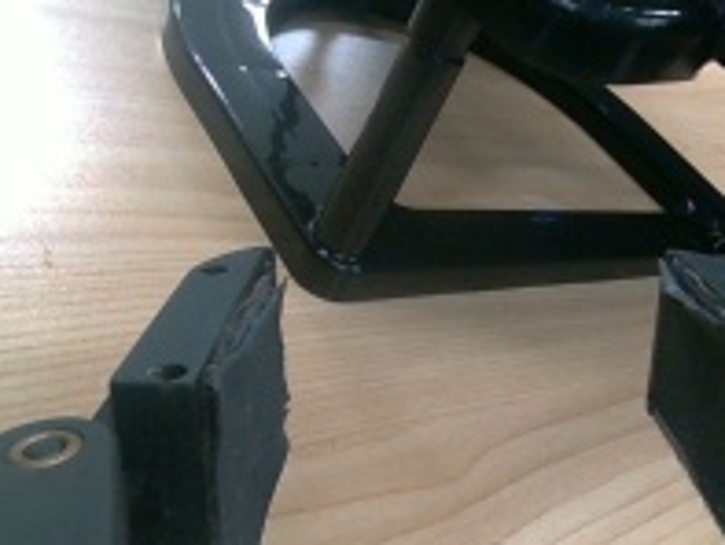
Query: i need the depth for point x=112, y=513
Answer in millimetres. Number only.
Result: 64
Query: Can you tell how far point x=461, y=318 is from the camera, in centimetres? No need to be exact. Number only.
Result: 25
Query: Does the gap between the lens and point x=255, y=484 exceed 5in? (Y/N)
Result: N
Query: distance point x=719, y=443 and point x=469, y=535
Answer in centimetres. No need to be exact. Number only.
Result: 11
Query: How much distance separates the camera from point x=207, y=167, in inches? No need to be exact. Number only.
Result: 10
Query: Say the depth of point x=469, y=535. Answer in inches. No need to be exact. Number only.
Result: 7
